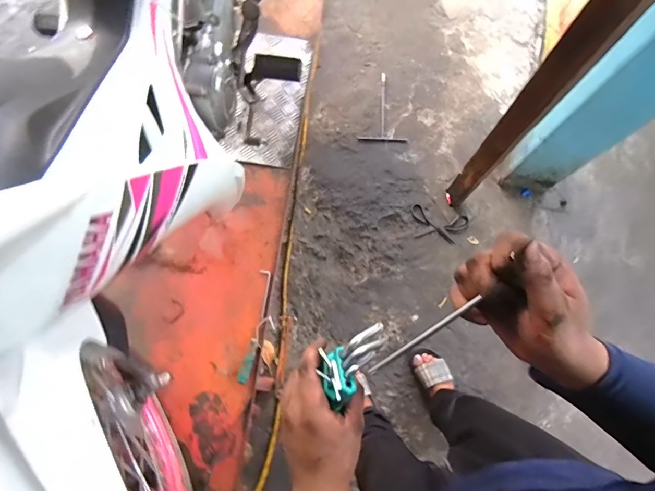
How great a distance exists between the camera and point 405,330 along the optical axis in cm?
132.7

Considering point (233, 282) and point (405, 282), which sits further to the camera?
point (405, 282)

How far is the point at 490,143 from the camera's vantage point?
3.353ft

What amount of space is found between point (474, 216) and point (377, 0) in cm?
104.7

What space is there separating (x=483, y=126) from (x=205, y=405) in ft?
4.54

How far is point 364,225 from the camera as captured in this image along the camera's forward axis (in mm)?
1416

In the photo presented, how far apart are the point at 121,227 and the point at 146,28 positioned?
37.7 cm

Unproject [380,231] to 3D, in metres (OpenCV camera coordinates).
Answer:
(0.205, -0.054, 1.409)

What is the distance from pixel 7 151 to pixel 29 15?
6.041 feet

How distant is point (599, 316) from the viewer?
57.66 inches

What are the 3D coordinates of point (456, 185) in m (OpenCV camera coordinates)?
(0.489, -0.225, 1.397)

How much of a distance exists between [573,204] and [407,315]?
0.78 meters

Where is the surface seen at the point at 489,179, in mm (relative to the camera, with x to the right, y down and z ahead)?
(620, -250, 1406)

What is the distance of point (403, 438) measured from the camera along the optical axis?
1.25m

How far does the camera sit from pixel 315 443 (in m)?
0.34

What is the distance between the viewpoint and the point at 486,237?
1.38 meters

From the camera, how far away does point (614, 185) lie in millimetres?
1428

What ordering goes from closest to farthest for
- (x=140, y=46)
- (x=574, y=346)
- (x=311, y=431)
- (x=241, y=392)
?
(x=574, y=346) < (x=311, y=431) < (x=140, y=46) < (x=241, y=392)

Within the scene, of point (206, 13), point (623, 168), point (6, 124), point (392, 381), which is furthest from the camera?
point (623, 168)

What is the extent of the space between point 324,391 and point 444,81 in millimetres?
1496

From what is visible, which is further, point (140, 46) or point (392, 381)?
point (392, 381)

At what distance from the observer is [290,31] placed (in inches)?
44.27

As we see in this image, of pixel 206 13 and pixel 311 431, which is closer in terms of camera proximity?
pixel 311 431
